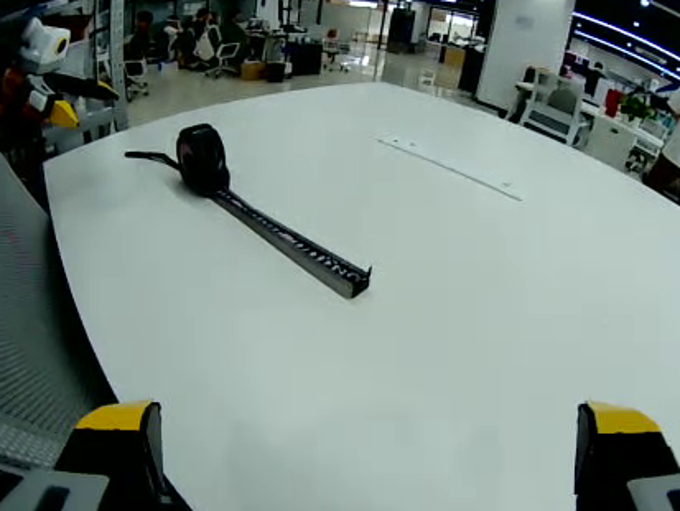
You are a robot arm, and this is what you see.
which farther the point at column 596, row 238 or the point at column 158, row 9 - the point at column 158, row 9
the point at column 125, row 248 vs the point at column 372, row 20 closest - the point at column 125, row 248
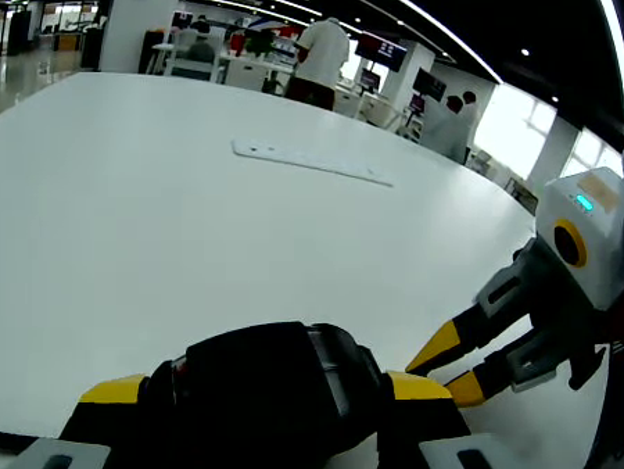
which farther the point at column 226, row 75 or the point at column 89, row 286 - the point at column 226, row 75
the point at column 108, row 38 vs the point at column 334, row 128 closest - the point at column 334, row 128
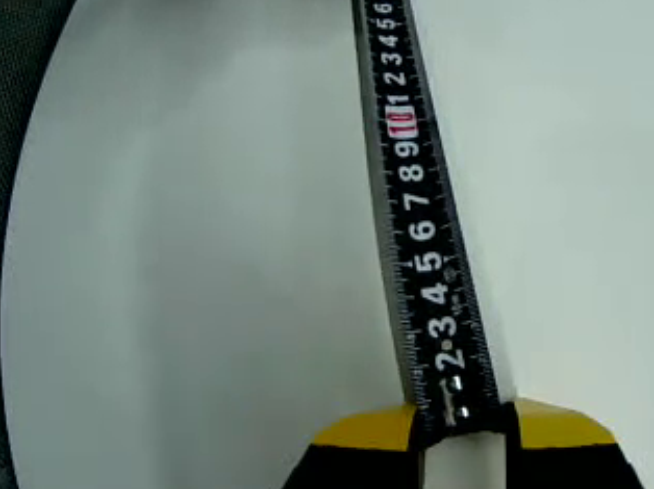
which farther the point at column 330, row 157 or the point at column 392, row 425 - the point at column 330, row 157
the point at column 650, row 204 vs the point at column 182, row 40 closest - the point at column 650, row 204
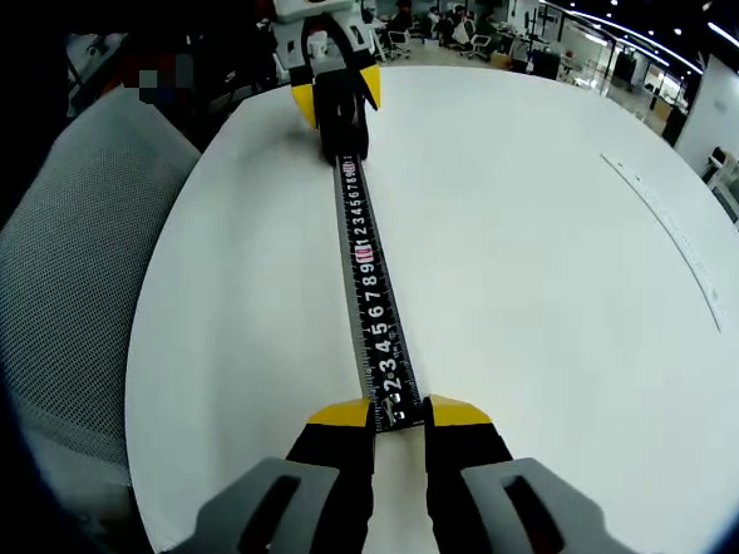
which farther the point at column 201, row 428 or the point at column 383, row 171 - the point at column 383, row 171
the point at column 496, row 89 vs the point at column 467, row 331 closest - the point at column 467, row 331
